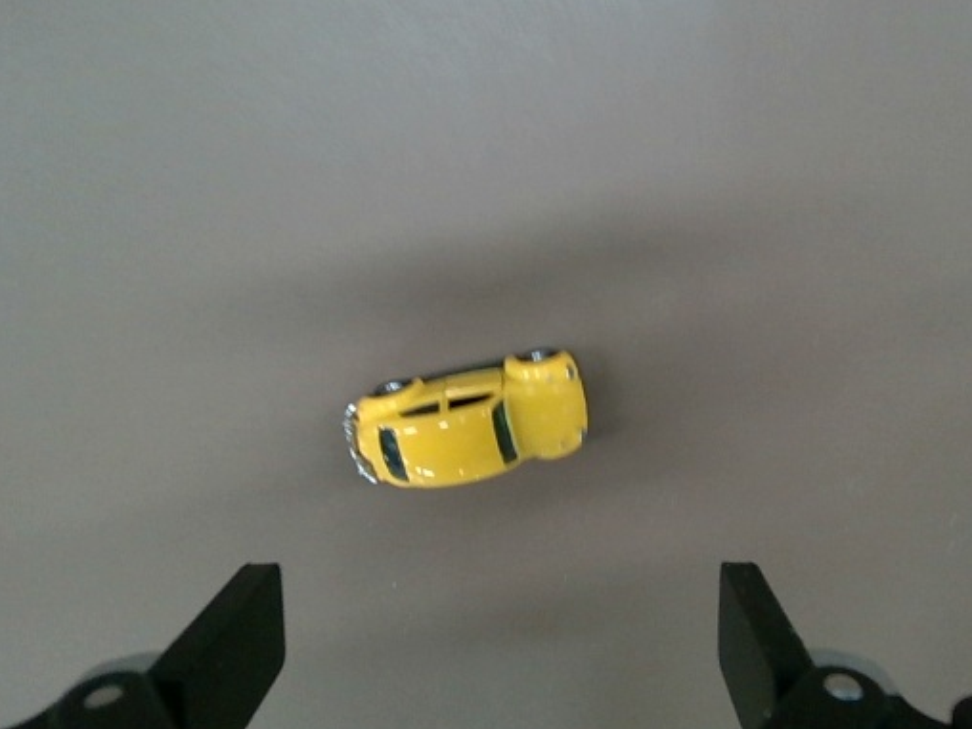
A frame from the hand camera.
1. How far ahead, along the approach direction, is the car located at (460, 425) from the gripper fingers?
15.3 centimetres.
2. For the car located at (460, 425), what's the left/right correction for the gripper?
2.8 centimetres to the left.
